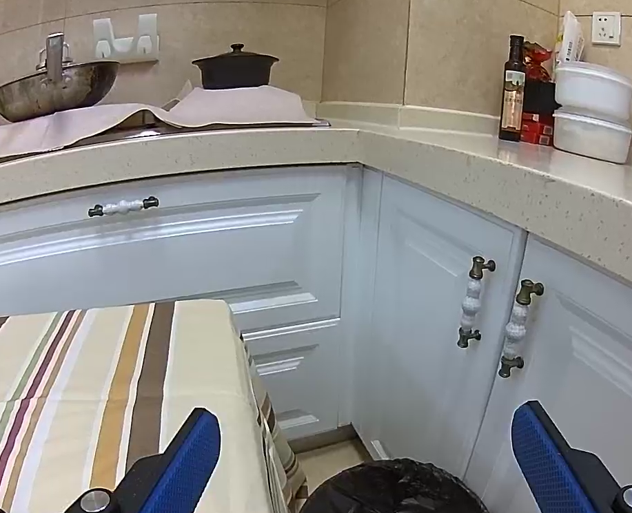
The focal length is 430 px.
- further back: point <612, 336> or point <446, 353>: Point <446, 353>.
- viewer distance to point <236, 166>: 66.7 cm.
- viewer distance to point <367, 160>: 69.6 cm.
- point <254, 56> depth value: 84.8 cm.
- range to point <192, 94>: 81.7 cm.
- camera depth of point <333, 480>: 53.7 cm.
